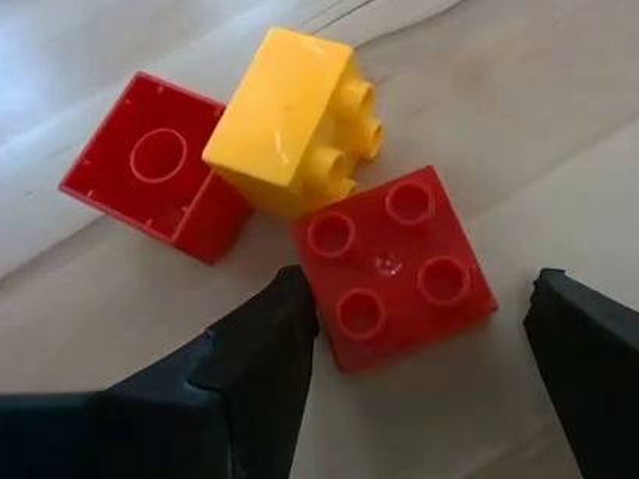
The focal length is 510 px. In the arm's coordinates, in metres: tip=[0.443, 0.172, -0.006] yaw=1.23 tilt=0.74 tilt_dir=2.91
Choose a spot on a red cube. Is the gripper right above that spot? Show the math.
Red cube: pixel (394, 274)
Spot straight below the gripper: (426, 289)
Offset right in the picture: about -0.006 m
Offset up in the picture: about -0.001 m
Picture right, in the arm's axes = (cos(yaw), sin(yaw)) = (cos(1.23), sin(1.23)) = (0.334, 0.942)
Picture up, in the arm's axes = (-sin(yaw), cos(yaw)) = (-0.942, 0.334)
Move = offset right * picture right + offset up * picture up = -0.006 * (0.334, 0.942) + (-0.001) * (-0.942, 0.334) = (-0.001, -0.006) m
Goal = tip + move = (0.443, 0.172) + (-0.001, -0.006) = (0.442, 0.166) m
Distance to move = sqrt((-0.001)^2 + (-0.006)^2) = 0.006 m
Lined up (within 0.02 m)? 0.006 < 0.02, so yes
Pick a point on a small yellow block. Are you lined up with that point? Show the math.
Small yellow block: pixel (297, 132)
Spot straight below the gripper: (426, 289)
Offset right in the picture: about -0.022 m
Offset up in the picture: about 0.022 m
Picture right, in the arm's axes = (cos(yaw), sin(yaw)) = (cos(1.23), sin(1.23)) = (0.334, 0.942)
Picture up, in the arm's axes = (-sin(yaw), cos(yaw)) = (-0.942, 0.334)
Move = offset right * picture right + offset up * picture up = -0.022 * (0.334, 0.942) + 0.022 * (-0.942, 0.334) = (-0.028, -0.013) m
Goal = tip + move = (0.443, 0.172) + (-0.028, -0.013) = (0.415, 0.159) m
Distance to move = sqrt((-0.028)^2 + (-0.013)^2) = 0.031 m
Lined up (within 0.02 m)? 0.031 >= 0.02, so no
